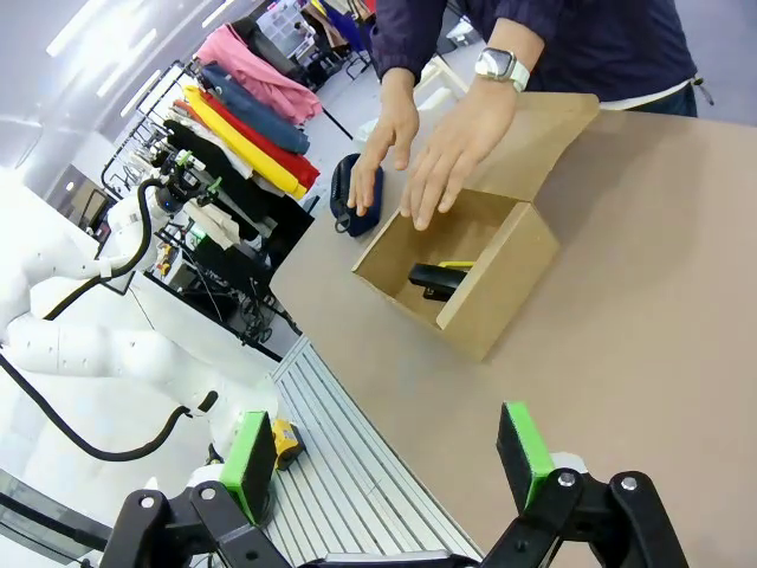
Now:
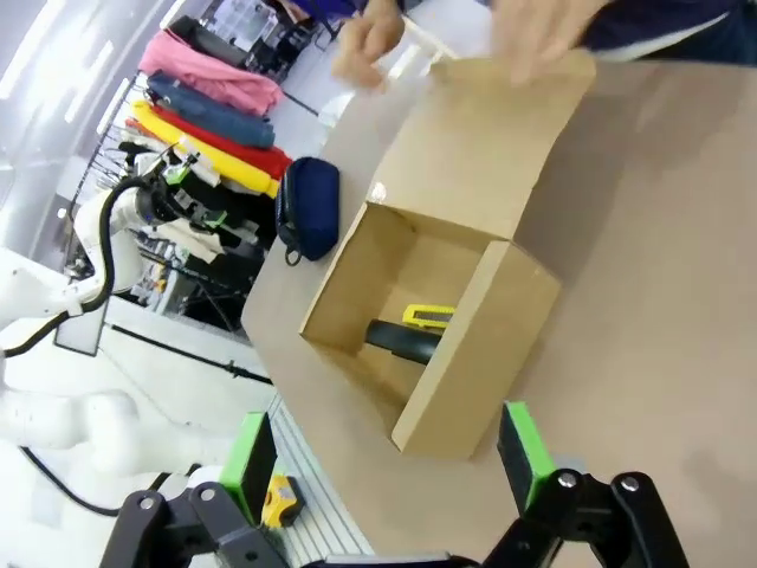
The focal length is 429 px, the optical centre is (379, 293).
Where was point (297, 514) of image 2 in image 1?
[295, 457]
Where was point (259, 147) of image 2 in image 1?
[293, 152]
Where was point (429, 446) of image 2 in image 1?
[459, 336]
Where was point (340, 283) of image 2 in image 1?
[390, 238]
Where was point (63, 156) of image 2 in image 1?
[85, 129]
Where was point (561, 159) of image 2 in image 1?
[566, 171]
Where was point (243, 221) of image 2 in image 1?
[263, 217]
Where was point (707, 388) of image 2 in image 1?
[655, 303]
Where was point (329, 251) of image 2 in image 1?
[369, 229]
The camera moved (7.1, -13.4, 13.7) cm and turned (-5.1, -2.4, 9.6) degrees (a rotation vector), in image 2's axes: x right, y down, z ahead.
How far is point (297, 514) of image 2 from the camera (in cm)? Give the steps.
Same point in image 1: (295, 457)
Lens distortion: too large to triangulate
Depth by eye ≈ 74.6 cm
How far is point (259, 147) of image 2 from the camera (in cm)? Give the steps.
Same point in image 1: (293, 152)
Lens distortion: too large to triangulate
Depth by eye ≈ 177.9 cm
